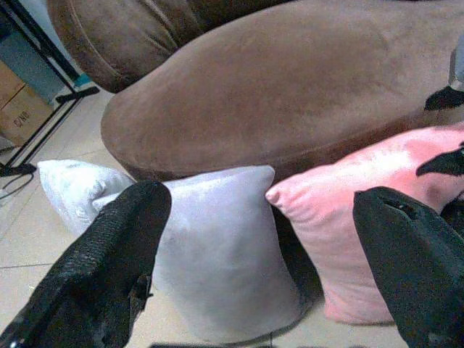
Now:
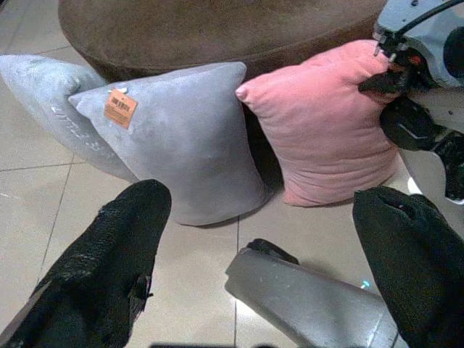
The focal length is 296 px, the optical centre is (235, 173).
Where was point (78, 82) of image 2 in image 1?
[104, 186]
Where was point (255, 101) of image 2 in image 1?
[288, 203]
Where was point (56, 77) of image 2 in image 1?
[83, 181]
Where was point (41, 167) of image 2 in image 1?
hidden
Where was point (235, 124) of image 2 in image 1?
[264, 230]
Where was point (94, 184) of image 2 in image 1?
hidden
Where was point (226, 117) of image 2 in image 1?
[254, 223]
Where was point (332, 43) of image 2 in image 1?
[368, 142]
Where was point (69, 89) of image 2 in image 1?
[94, 193]
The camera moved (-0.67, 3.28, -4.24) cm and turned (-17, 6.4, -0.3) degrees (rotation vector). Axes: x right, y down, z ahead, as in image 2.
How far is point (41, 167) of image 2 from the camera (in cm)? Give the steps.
Match in image 1: hidden, so can't triangulate
Estimated depth ≈ 97.5 cm
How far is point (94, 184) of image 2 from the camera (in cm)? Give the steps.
Match in image 1: hidden, so can't triangulate
Estimated depth ≈ 89.3 cm
